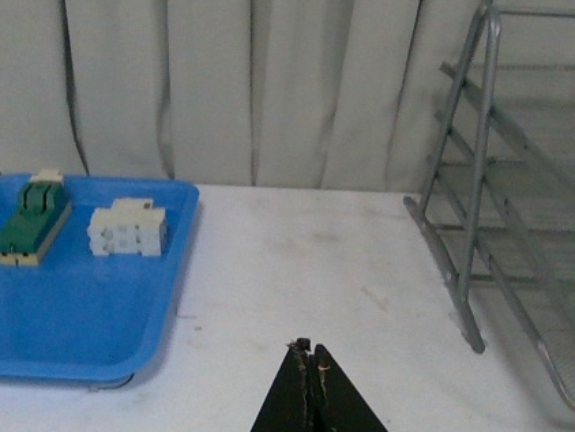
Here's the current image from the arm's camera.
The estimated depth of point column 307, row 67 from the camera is 63 centimeters.
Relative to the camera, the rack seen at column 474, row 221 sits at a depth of 50 centimeters.
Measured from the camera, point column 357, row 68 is 62 centimeters away.
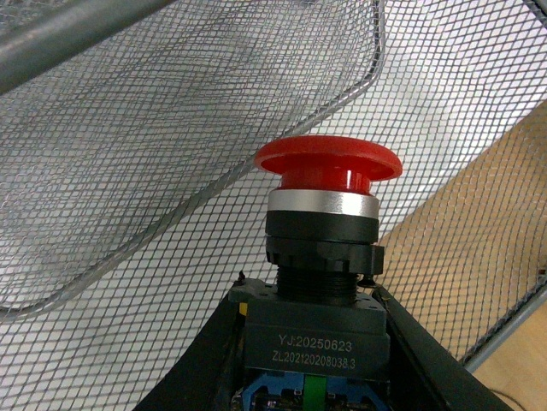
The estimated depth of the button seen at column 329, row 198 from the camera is 8 centimeters.
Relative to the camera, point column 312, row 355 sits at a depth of 7 centimeters.
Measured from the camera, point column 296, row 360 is 7 centimeters away.
